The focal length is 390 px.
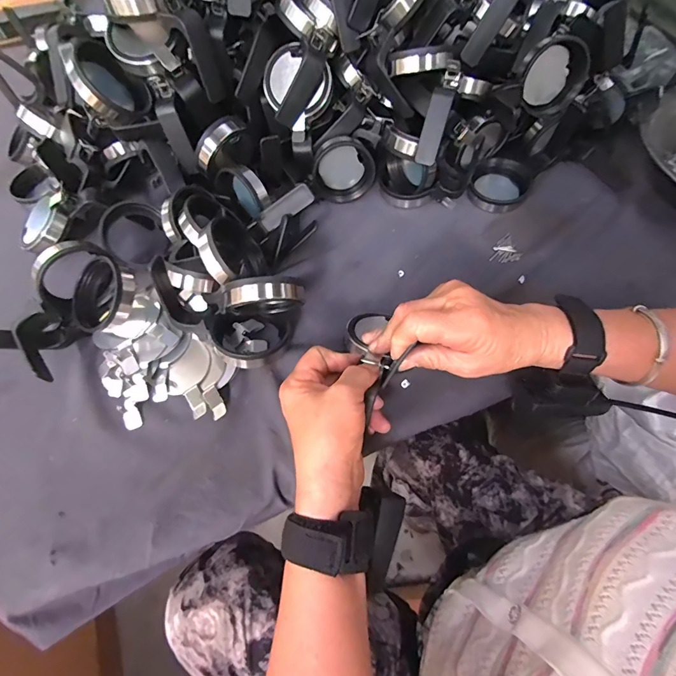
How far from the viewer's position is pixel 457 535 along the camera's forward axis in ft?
1.366

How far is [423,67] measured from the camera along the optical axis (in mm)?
379

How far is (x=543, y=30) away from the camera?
40.7 centimetres

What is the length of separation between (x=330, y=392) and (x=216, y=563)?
0.207 m

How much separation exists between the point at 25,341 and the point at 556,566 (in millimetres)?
474

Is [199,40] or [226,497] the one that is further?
[199,40]

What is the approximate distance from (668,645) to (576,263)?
0.366 meters

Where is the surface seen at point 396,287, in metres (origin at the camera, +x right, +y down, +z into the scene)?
(0.063, -0.055, 0.415)

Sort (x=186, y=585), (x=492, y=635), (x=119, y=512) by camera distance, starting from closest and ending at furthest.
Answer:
1. (x=492, y=635)
2. (x=119, y=512)
3. (x=186, y=585)

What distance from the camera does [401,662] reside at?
35.4cm

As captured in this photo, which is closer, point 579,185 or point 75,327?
point 75,327

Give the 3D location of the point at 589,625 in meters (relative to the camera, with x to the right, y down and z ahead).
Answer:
(0.134, 0.154, 0.206)

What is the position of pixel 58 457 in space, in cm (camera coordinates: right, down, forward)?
(-24.2, 10.3, 33.4)

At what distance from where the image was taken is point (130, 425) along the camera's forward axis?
0.343 m

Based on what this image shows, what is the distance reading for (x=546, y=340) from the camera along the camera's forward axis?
0.286 metres

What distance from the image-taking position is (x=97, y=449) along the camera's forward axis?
33.5cm

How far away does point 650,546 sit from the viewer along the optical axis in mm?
217

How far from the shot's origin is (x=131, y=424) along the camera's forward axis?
34.3cm

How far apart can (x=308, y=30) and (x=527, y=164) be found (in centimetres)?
28.2

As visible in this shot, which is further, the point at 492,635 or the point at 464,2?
the point at 464,2

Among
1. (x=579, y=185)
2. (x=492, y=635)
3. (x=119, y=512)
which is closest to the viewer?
(x=492, y=635)

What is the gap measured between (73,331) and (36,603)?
220 mm

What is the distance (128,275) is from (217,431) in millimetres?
171
